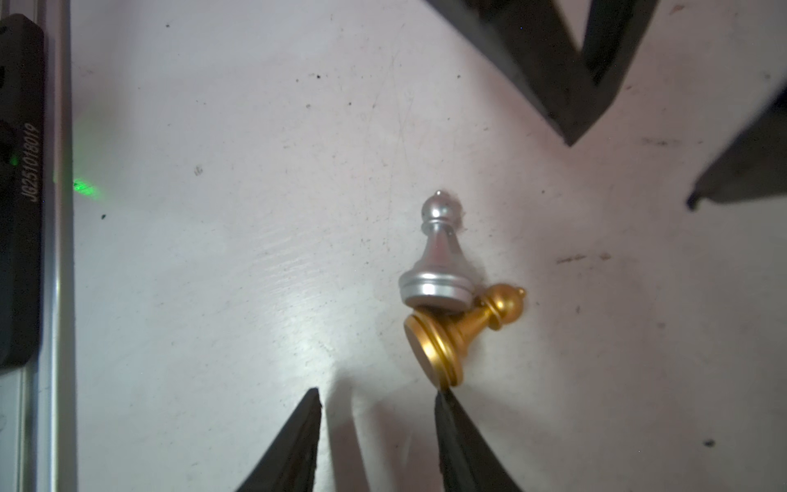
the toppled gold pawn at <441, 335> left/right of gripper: right
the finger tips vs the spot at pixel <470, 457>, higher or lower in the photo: higher
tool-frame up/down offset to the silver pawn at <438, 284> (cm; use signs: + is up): 3.6
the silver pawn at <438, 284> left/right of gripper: right
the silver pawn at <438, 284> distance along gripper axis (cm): 1.3
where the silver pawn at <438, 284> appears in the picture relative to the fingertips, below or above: above
